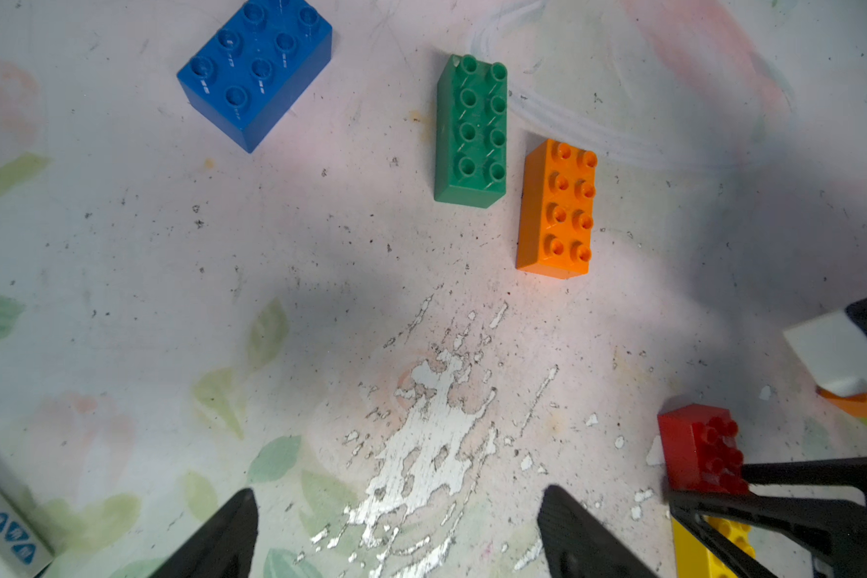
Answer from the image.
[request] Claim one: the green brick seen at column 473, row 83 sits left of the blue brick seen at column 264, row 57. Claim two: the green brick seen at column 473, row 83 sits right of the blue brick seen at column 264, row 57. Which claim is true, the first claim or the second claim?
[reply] The second claim
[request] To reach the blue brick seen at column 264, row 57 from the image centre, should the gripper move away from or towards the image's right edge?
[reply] Away from
